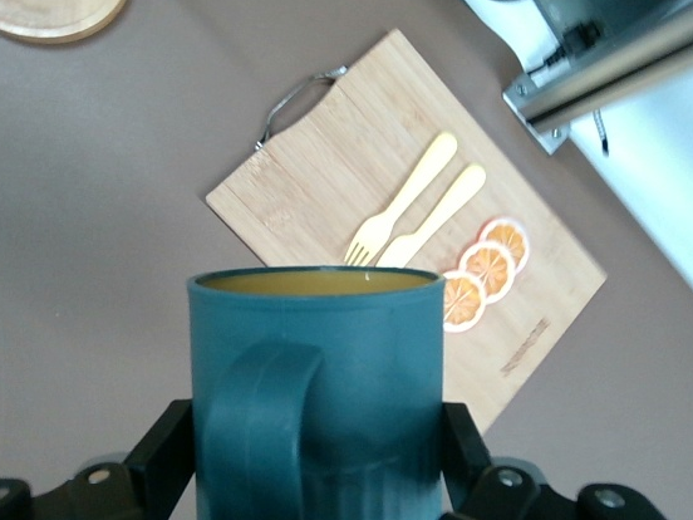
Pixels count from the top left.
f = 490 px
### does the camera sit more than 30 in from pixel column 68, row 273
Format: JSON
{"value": false}

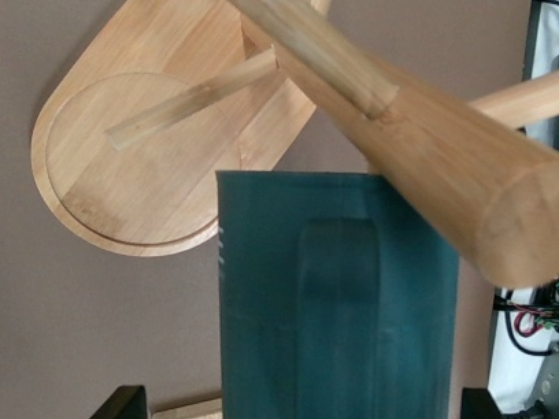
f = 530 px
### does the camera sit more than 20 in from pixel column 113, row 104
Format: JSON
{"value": false}

